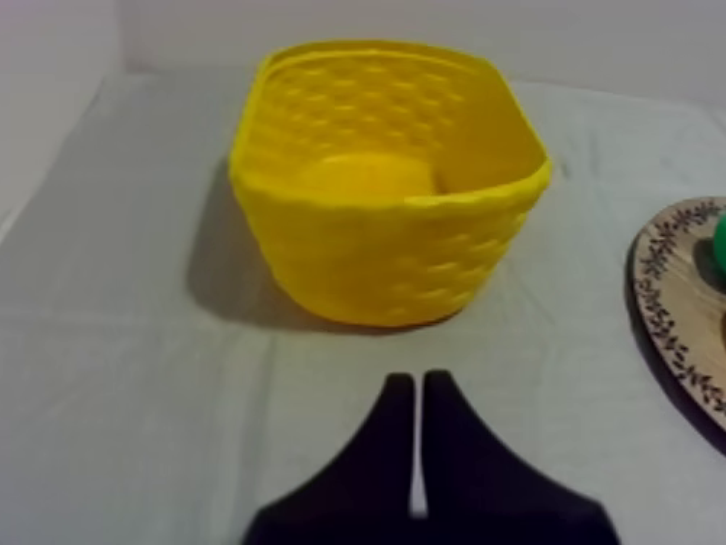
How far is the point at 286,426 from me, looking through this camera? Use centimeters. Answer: roughly 31.5 centimeters
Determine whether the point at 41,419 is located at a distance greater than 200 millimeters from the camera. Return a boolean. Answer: true
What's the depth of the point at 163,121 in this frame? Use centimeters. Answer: roughly 57.0 centimeters
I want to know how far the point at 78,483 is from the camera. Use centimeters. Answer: roughly 28.0 centimeters
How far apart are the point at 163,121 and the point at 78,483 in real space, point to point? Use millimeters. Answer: roughly 410 millimeters
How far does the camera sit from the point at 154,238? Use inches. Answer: roughly 17.0 inches
